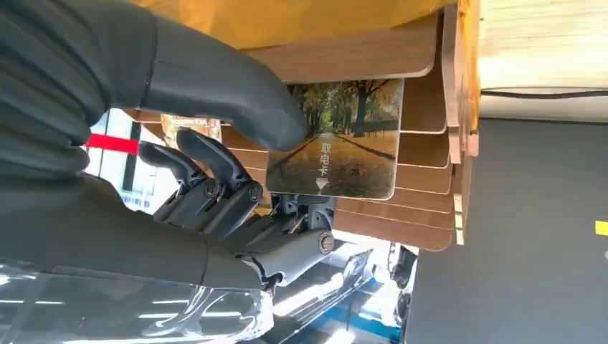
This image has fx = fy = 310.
If you stretched a string from the point at [474, 248] straight to the point at [539, 269], how long would it be? approx 2in
The point at [539, 269] and the point at [520, 135]: which is further from the camera? The point at [520, 135] is further away.
What depth would a depth sensor at the camera report for the point at [482, 176]? 13in or so.
